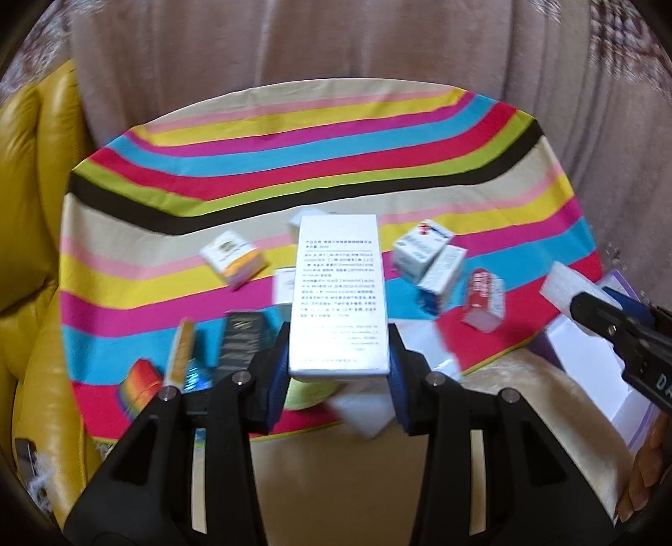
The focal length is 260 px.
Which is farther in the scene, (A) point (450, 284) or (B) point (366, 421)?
(A) point (450, 284)

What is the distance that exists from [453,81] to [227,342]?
0.79 metres

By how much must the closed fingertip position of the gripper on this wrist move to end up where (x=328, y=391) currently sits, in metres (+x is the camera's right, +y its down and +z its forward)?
(-0.006, 0.046, 0.019)

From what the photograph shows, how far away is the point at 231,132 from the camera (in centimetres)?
47.8

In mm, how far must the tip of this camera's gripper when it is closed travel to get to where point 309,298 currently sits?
32

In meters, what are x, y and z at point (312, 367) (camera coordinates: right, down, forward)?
(-0.010, 0.040, 0.094)

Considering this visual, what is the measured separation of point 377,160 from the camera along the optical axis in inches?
19.26

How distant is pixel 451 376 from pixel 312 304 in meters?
0.13

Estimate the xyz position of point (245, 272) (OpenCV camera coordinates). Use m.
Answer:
(-0.103, 0.011, 0.274)

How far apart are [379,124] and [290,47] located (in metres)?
0.28

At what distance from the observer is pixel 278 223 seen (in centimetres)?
35.6

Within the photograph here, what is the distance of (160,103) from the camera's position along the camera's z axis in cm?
39.0

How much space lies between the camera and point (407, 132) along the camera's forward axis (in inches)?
20.75

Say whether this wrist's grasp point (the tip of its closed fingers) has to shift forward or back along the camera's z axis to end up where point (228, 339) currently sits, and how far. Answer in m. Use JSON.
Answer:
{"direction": "forward", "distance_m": 0.062}

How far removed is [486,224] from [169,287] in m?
0.46

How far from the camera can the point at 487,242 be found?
325 millimetres

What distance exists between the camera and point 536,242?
1.076ft

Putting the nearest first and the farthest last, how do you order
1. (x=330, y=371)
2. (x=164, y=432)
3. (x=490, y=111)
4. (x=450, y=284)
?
1. (x=164, y=432)
2. (x=330, y=371)
3. (x=450, y=284)
4. (x=490, y=111)

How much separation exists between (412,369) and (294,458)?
150 mm

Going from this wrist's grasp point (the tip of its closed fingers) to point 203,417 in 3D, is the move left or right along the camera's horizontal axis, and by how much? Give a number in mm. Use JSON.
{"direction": "left", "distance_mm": 42}

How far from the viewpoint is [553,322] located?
0.22m

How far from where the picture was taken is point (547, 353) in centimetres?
20.5

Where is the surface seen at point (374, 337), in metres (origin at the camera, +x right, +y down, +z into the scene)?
(0.014, 0.029, 0.100)

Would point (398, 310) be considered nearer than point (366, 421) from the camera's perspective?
No

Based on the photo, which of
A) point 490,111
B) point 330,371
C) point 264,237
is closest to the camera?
point 330,371

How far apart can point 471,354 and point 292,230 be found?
24.5cm
